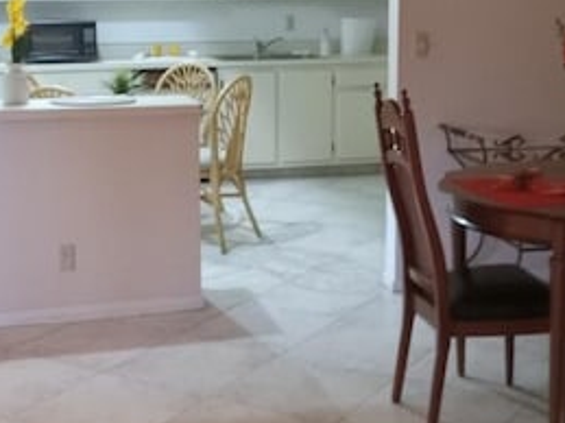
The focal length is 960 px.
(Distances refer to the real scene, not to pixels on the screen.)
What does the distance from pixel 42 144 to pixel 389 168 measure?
1624mm

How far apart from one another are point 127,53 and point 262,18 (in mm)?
1124

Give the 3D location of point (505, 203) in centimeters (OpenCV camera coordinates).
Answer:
(67, -3, 291)

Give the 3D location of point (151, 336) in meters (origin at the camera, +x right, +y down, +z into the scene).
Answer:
(-0.54, 0.51, 4.00)

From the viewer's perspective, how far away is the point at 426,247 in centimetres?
301

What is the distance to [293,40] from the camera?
25.2ft

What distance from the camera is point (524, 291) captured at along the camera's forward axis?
3091 millimetres

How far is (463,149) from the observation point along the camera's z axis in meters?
4.47

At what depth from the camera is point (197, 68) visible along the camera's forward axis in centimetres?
624

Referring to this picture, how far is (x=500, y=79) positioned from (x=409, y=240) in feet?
5.25

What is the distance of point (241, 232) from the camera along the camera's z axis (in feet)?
19.0

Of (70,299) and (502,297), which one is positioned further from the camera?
(70,299)

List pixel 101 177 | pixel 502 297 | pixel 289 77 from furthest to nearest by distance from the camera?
pixel 289 77
pixel 101 177
pixel 502 297

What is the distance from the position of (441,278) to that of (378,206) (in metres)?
3.42

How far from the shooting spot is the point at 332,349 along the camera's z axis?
3853mm

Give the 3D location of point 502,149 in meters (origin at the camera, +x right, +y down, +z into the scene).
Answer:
(1.02, -0.29, 4.47)

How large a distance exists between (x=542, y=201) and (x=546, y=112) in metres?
1.75

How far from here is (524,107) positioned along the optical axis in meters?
4.52

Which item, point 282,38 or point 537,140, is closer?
point 537,140

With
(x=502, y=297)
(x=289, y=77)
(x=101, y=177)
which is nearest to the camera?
(x=502, y=297)

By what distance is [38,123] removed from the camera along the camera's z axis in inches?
157

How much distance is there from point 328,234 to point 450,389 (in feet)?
7.60

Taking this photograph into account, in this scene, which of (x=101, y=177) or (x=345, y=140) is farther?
(x=345, y=140)
